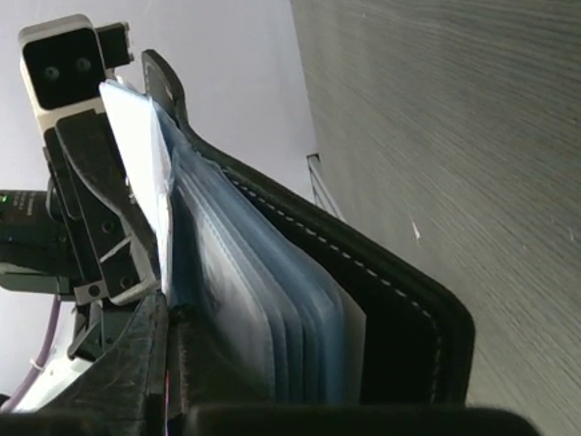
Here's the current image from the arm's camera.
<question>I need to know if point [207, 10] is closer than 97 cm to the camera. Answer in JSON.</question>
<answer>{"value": true}</answer>
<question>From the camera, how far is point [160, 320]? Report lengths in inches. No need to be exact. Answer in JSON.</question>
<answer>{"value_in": 5}</answer>
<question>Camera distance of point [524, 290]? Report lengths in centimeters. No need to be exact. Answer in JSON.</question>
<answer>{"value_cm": 23}</answer>
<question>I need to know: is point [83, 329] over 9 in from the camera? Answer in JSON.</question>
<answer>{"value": true}</answer>
